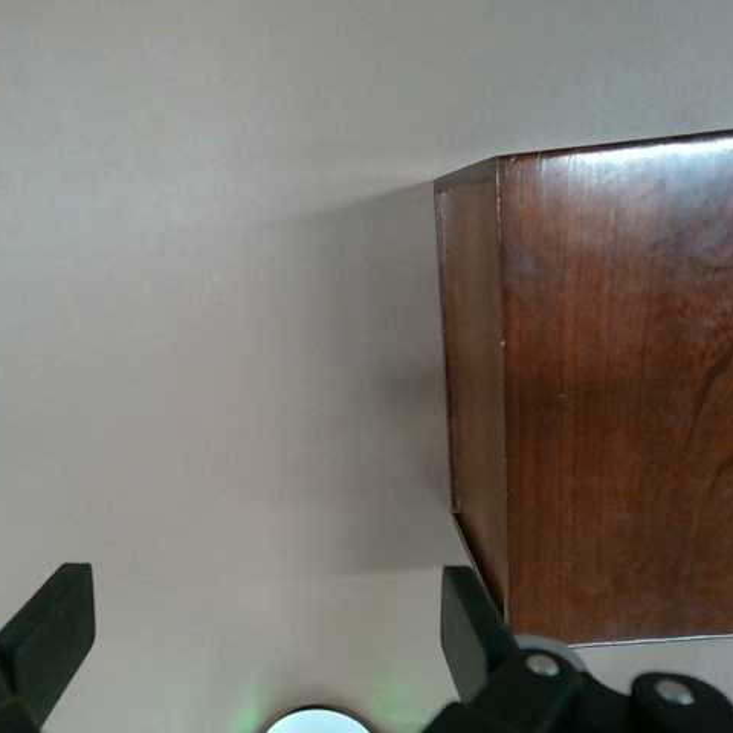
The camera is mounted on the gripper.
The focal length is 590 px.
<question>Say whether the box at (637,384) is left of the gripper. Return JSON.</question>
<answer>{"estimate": false}</answer>
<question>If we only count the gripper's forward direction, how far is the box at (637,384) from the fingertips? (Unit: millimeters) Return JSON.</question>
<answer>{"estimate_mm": 219}</answer>
